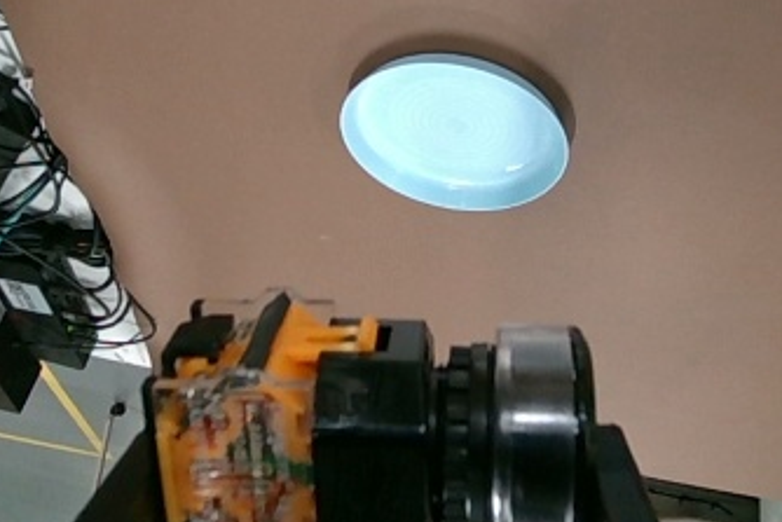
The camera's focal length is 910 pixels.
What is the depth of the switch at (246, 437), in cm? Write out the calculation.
Physical size ≈ 2.5 cm
Endpoints: (153, 413), (311, 454)
Apparent size = √((311 − 153)² + (454 − 413)²) = 163 px
Distance = focal length × physical size ÷ apparent size = 910 × 2.5 ÷ 163 = 14.0 cm
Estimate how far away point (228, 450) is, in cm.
13.5
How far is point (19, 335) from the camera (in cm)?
113.4
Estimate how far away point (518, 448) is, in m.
0.134
